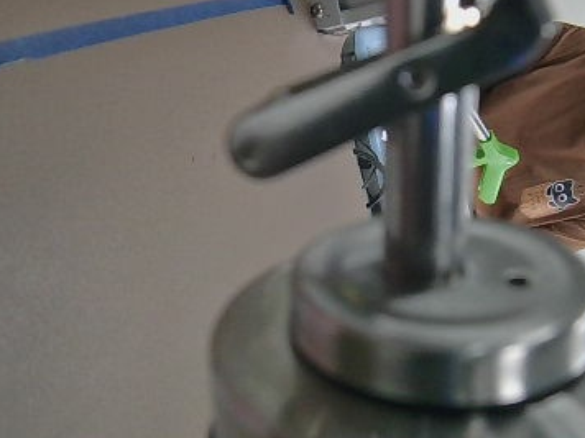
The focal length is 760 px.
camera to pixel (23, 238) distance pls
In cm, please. Around 30 cm.
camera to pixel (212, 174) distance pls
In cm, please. Around 42 cm.
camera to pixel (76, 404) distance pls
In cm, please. Around 31 cm.
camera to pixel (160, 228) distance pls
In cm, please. Around 37 cm.
